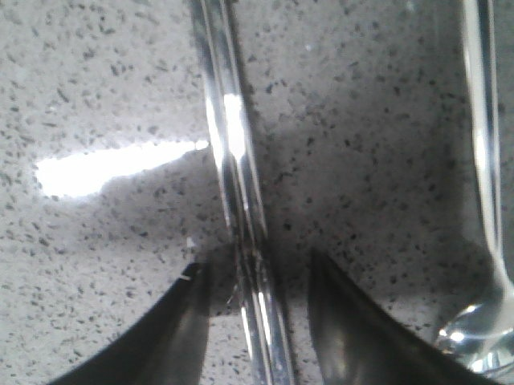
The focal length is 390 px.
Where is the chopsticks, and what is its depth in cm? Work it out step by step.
Location: (242, 201)
Edge pixels: (221, 196), (260, 189)
Span in pixels = sqrt((260 - 221)**2 + (196 - 189)**2) = 40 px
True span ~ 1.2 cm
Depth = focal length * true span / span in pixels = 390 * 1.2 / 40 = 11.7 cm
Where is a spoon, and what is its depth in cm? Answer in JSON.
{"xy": [486, 201], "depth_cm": 11.7}
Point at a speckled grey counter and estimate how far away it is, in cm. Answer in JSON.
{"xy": [105, 89], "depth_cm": 10.7}
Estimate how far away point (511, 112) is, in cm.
10.8
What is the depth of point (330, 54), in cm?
10.4
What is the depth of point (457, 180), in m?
0.115
